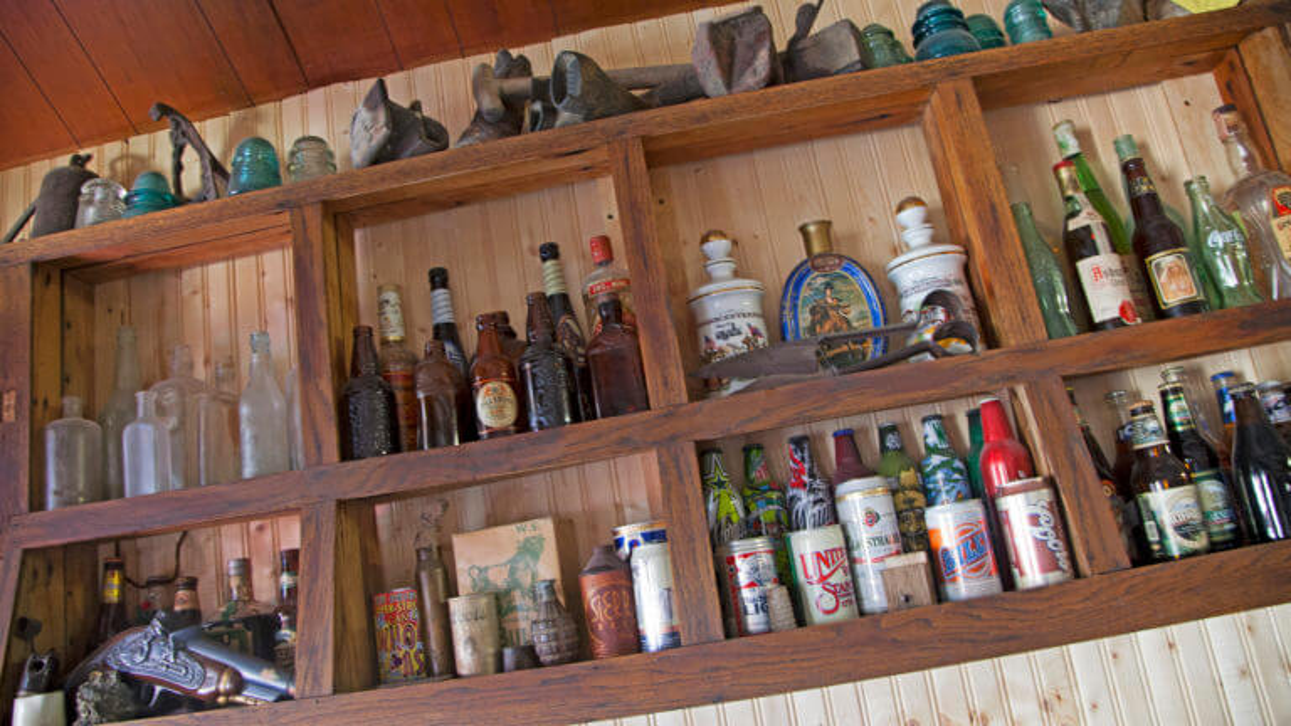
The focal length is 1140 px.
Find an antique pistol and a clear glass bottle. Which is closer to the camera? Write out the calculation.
Antique pistol: pixel (187, 666), depth ≈ 134.6 cm
Clear glass bottle: pixel (120, 410), depth ≈ 157.0 cm
Compare the depths: 134.6 < 157.0
Answer: antique pistol
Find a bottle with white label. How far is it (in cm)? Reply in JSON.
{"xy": [1095, 256], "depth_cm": 145.1}
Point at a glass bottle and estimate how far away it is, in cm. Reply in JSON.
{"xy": [567, 326], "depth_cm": 151.1}
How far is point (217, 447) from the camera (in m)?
1.538
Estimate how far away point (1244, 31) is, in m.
1.487
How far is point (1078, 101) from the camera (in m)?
1.599
